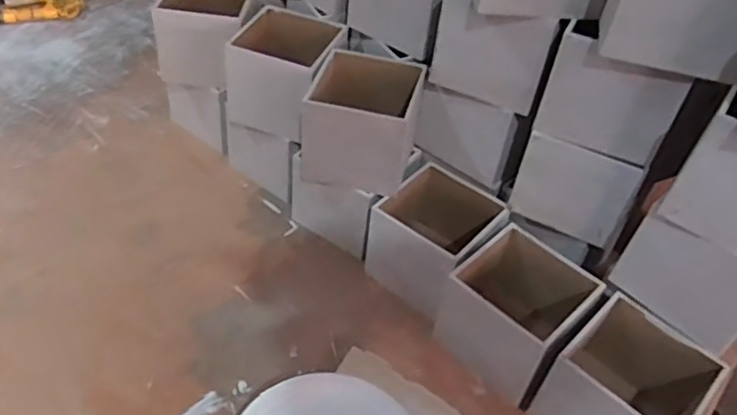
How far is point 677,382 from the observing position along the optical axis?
632 millimetres

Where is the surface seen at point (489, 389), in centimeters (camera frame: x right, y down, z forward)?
(12.1, 18.4, 66.4)

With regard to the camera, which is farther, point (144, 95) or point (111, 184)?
point (144, 95)

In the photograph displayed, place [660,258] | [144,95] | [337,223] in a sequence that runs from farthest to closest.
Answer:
[144,95]
[337,223]
[660,258]

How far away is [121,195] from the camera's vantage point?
0.81 metres

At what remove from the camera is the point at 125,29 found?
108.6 cm

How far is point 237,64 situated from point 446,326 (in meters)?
0.37

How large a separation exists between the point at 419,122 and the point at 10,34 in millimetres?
755

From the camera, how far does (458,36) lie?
0.65m

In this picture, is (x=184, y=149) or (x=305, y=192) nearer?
(x=305, y=192)

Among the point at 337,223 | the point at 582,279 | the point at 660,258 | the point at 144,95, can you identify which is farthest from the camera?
the point at 144,95

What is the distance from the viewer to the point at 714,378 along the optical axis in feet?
1.97

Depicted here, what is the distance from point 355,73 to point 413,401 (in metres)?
0.36

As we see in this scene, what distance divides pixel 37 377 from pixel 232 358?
19.0 centimetres

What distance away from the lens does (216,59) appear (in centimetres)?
78.2

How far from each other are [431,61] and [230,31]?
10.10 inches

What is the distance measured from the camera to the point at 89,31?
42.36 inches

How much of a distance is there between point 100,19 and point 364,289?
0.75 m

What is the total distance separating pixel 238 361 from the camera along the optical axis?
662 millimetres

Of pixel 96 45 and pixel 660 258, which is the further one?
pixel 96 45

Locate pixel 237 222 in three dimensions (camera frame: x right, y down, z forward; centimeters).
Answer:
(-16.9, 2.0, 80.9)

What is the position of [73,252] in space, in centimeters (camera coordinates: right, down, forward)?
(-34.5, 5.3, 72.0)

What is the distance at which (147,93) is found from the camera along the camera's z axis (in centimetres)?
96.3
